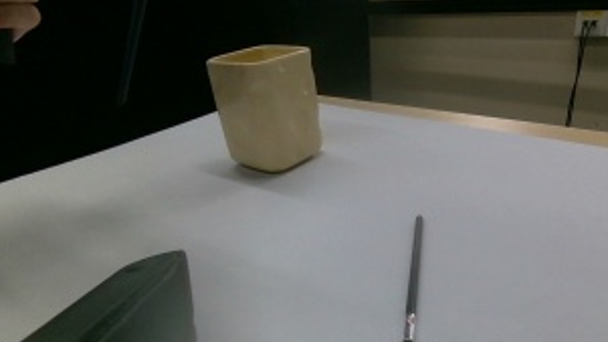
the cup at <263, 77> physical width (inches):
3.8
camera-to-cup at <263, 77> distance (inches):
15.6
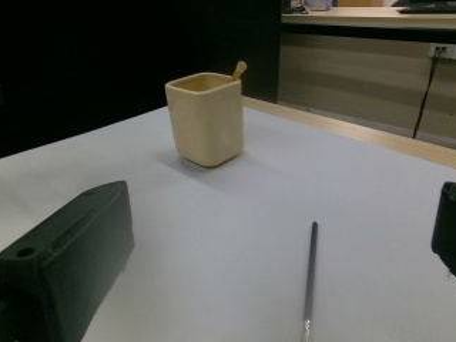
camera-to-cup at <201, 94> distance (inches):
14.7
